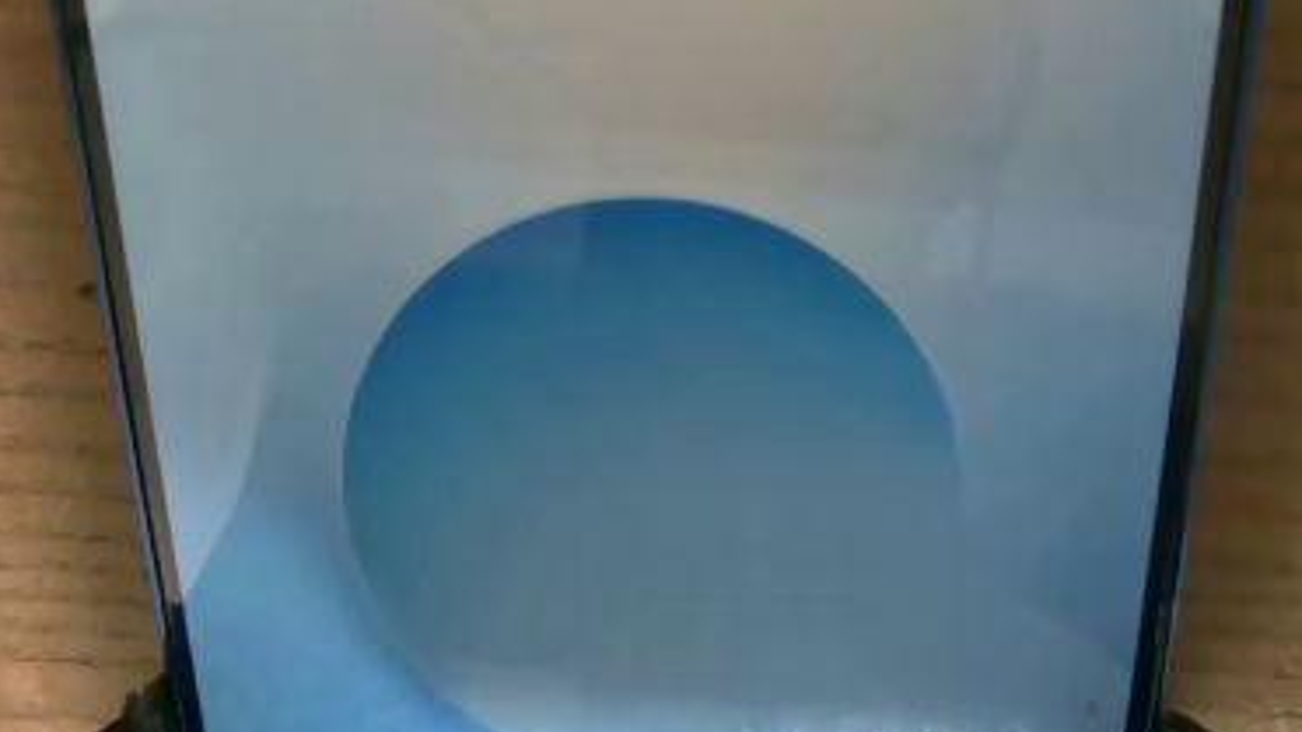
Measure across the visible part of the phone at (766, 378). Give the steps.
Actual size ≈ 7.3 cm
Edge pixels: (120, 378), (1198, 378)
Size in pixels = 1198 − 120 = 1078 px
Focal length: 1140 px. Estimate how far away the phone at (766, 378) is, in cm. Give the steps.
Distance = focal length × actual size ÷ size in pixels = 1140 × 7.3 ÷ 1078 = 7.7 cm
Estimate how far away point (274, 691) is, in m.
0.09
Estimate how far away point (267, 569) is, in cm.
8.2
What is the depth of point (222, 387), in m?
0.08
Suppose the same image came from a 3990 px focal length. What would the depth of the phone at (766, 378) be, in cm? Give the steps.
Distance = focal length × actual size ÷ size in pixels = 3990 × 7.3 ÷ 1078 = 27.0 cm
